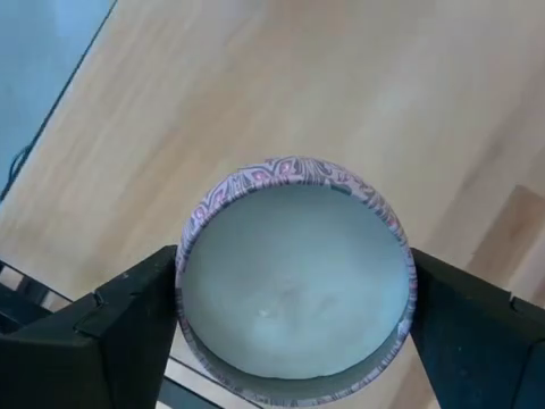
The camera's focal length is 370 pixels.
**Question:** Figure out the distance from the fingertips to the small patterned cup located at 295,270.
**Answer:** roughly 17mm

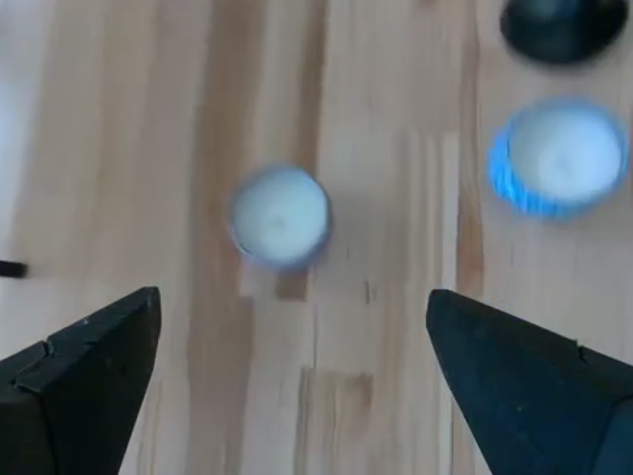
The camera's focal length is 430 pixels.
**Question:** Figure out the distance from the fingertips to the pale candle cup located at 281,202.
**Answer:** roughly 152mm

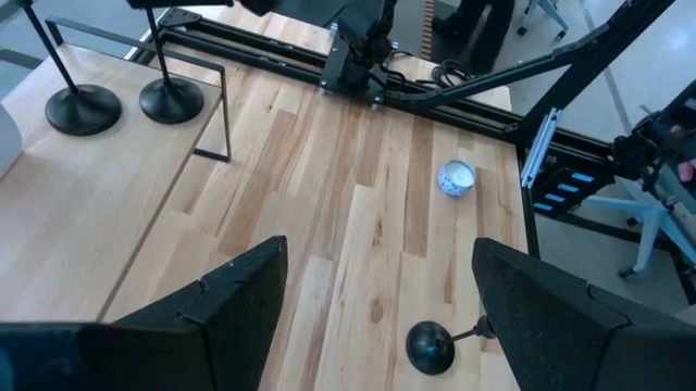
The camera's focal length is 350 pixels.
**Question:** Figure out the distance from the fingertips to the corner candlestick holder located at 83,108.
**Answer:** roughly 405mm

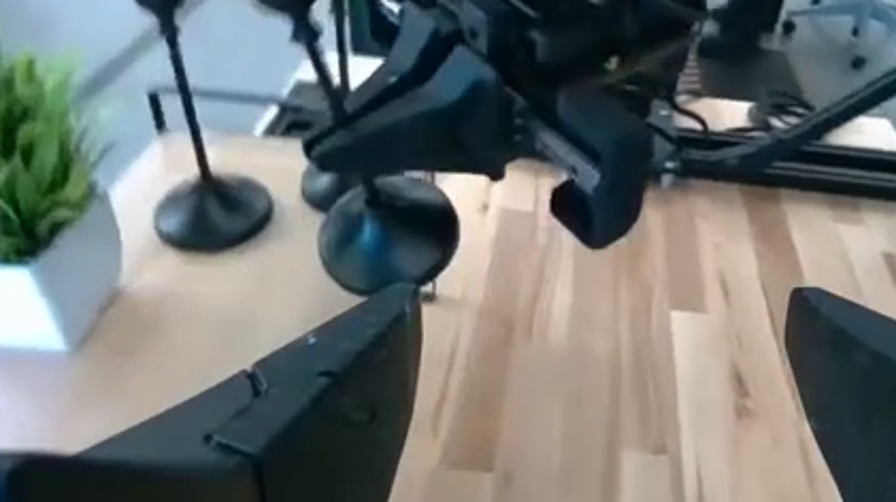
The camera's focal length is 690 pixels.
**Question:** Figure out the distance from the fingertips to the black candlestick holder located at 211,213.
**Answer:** roughly 373mm

